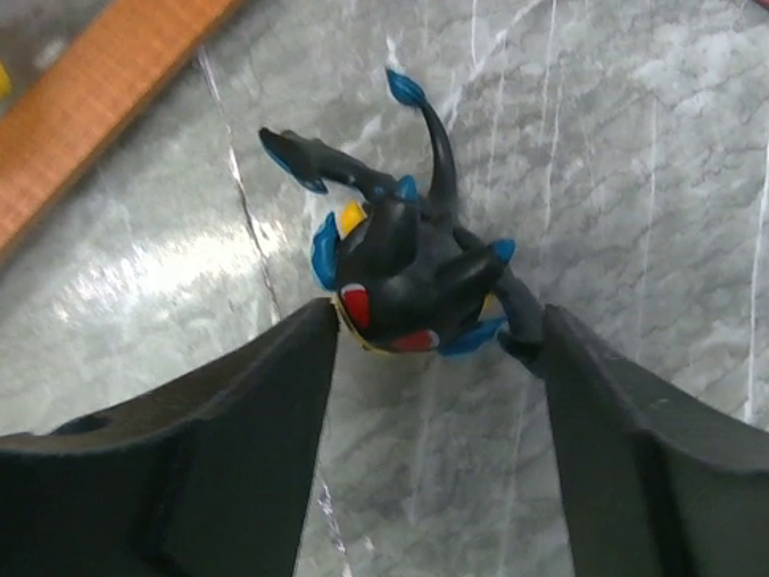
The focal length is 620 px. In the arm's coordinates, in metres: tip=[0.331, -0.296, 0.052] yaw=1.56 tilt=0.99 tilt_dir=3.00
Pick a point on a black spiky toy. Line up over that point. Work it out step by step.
Black spiky toy: at (410, 278)
Where the gripper would land: (438, 316)
Error right in the image ≈ -0.009 m
Error up in the image ≈ 0.008 m
Image right, in the arm's axes = (cos(yaw), sin(yaw)) = (cos(1.56), sin(1.56)) = (0.011, 1.000)
Image up, in the arm's axes = (-sin(yaw), cos(yaw)) = (-1.000, 0.011)
Move = error right * image right + error up * image up = -0.009 * (0.011, 1.000) + 0.008 * (-1.000, 0.011) = (-0.008, -0.009) m
New position = tip + move = (0.331, -0.296) + (-0.008, -0.009) = (0.323, -0.305) m
Length of the move = sqrt((-0.008)^2 + (-0.009)^2) = 0.012 m
Lined up before moving (within 0.02 m)? 0.012 < 0.02, so yes
